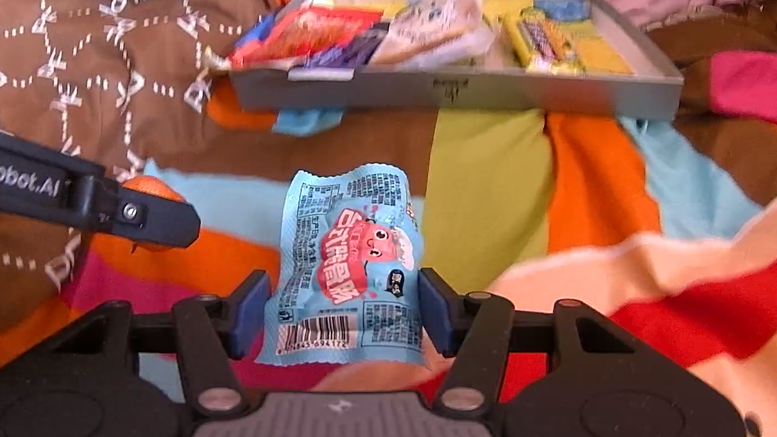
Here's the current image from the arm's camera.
Before I do anything, I need to know how wide the light blue snack packet at (x=345, y=301) is. Measure in cm. 4.8 cm
In this picture, how far from the camera is the light blue snack packet at (x=345, y=301), in cm? 12.6 cm
